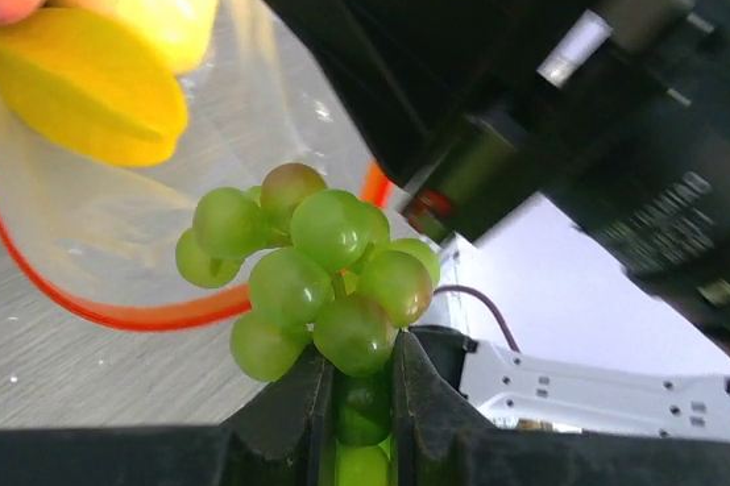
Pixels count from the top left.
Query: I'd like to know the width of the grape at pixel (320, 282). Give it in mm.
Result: about 18 millimetres
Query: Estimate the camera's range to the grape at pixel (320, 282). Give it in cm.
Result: about 12.4 centimetres
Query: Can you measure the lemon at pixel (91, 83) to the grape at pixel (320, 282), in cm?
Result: about 18.6 centimetres
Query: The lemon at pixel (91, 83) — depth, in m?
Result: about 0.236 metres
